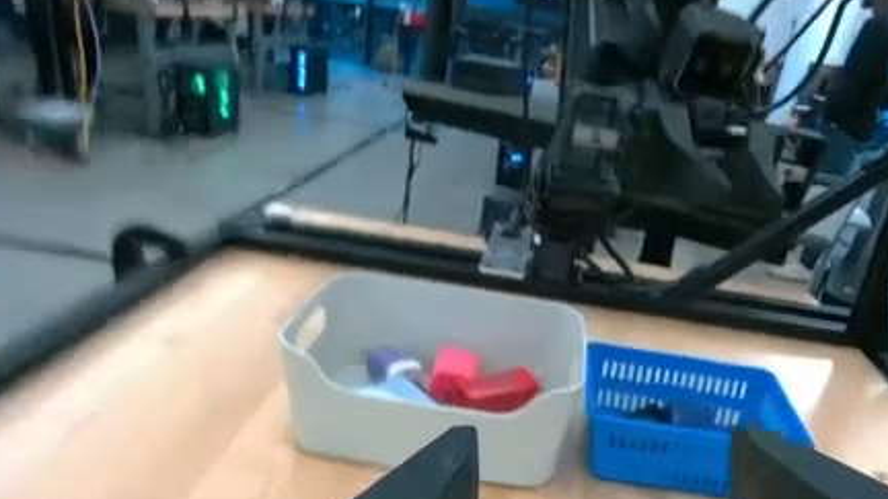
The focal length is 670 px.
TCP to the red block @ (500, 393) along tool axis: 321 millimeters
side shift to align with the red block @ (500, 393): 39 millimeters to the left
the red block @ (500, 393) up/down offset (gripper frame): 142 millimeters down
